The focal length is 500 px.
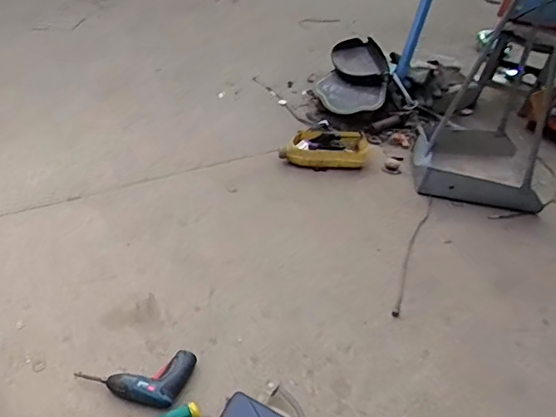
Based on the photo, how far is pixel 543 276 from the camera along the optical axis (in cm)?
111.4

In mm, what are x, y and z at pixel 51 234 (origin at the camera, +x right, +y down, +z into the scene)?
(-548, 63, 1156)

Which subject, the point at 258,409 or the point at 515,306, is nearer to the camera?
the point at 258,409

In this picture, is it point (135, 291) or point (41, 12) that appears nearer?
point (135, 291)

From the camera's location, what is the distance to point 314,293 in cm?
107.5

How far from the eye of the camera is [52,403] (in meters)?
0.836

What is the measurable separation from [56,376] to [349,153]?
0.931 meters

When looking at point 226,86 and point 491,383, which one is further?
point 226,86

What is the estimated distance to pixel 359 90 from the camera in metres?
1.554

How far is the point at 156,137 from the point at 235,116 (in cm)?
25.8

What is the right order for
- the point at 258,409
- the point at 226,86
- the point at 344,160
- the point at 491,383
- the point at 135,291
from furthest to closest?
the point at 226,86 → the point at 344,160 → the point at 135,291 → the point at 491,383 → the point at 258,409

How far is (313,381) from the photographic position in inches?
36.24

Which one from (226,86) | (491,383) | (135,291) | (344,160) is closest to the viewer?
(491,383)

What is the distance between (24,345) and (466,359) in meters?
0.835

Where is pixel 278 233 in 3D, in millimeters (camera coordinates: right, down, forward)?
(-1, 61, 1221)

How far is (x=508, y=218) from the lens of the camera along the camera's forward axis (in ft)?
4.059

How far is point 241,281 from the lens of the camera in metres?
1.095

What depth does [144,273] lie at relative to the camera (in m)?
1.083

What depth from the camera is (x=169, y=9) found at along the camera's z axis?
6.971ft

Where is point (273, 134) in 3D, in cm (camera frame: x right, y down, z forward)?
(-1.7, -22.5, 154.1)

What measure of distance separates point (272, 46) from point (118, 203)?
100.1 cm

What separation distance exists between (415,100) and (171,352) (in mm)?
1051

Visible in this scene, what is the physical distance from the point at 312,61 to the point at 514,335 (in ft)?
3.974
